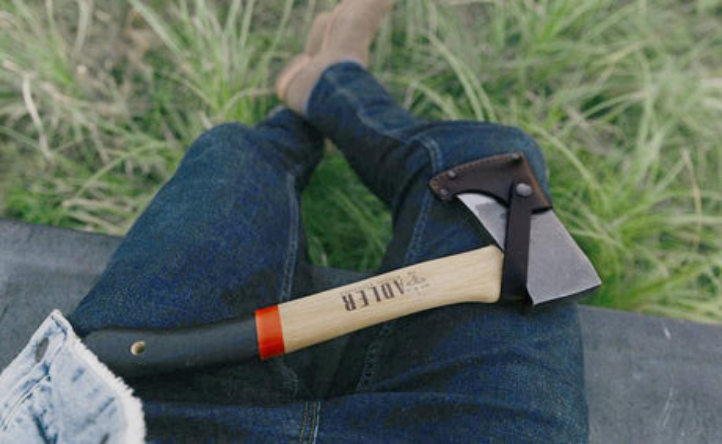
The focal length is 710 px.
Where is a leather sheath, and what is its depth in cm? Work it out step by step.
Position in the image: (512, 196)
Opposite edges: (482, 159), (528, 297)
Size in the image = sqrt((528 - 482)^2 + (297 - 159)^2) = 145 px
Physical size: about 12.0 cm
Depth = focal length * physical size / size in the image = 710 * 12.0 / 145 = 58.8 cm
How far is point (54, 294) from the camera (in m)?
0.659
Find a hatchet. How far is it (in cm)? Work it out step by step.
Position in the image: (394, 291)
Opposite edges: (116, 371), (564, 229)
Size in the image = sqrt((564 - 116)^2 + (371 - 229)^2) = 470 px
Physical size: about 35.3 cm
Depth = focal length * physical size / size in the image = 710 * 35.3 / 470 = 53.3 cm
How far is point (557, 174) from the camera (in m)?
0.778
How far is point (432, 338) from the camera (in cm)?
54.2
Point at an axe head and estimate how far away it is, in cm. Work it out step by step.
Position in the image: (523, 228)
Opposite edges: (468, 163), (576, 295)
Size in the image = sqrt((576 - 468)^2 + (295 - 163)^2) = 171 px
Physical size: about 13.6 cm
Depth = focal length * physical size / size in the image = 710 * 13.6 / 171 = 56.5 cm
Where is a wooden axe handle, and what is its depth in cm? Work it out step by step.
Position in the image: (303, 319)
Opposite edges: (105, 363), (501, 272)
Size in the image = sqrt((501 - 105)^2 + (363 - 272)^2) = 406 px
Physical size: about 28.9 cm
Depth = focal length * physical size / size in the image = 710 * 28.9 / 406 = 50.5 cm
